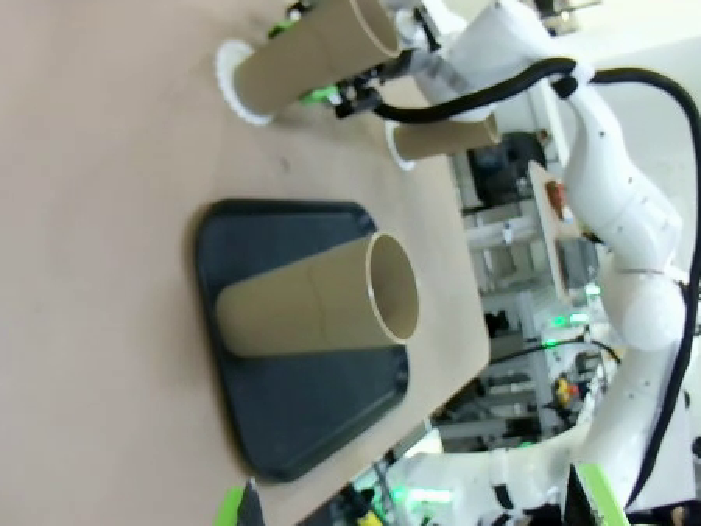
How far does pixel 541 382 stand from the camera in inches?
86.14

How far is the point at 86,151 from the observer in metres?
0.391

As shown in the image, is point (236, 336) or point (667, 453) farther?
point (667, 453)

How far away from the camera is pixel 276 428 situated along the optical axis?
50.8cm

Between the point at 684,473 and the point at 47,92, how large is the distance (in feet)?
7.938

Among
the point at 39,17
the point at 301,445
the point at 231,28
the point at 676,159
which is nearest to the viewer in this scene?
the point at 39,17

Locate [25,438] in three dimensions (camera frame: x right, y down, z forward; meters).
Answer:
(-0.203, 0.106, 0.301)

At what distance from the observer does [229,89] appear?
0.561 metres

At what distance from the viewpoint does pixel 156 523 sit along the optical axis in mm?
367

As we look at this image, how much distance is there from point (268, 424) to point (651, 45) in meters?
3.871

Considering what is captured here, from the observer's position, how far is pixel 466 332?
998mm

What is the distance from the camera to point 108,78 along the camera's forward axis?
0.420 meters

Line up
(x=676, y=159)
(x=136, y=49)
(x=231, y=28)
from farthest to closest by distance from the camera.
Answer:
(x=676, y=159) → (x=231, y=28) → (x=136, y=49)

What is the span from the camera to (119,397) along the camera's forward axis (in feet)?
1.220

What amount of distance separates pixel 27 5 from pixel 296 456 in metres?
0.464

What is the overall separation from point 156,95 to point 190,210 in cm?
10.8

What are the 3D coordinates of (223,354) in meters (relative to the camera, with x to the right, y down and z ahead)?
(-0.107, 0.075, 0.463)

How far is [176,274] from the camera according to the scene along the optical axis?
44.9 cm

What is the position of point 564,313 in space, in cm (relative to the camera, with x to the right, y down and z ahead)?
(100.1, 23.3, 251.9)

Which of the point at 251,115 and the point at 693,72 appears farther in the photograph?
the point at 693,72

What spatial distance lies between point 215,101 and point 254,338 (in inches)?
9.51

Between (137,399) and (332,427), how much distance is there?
0.828ft
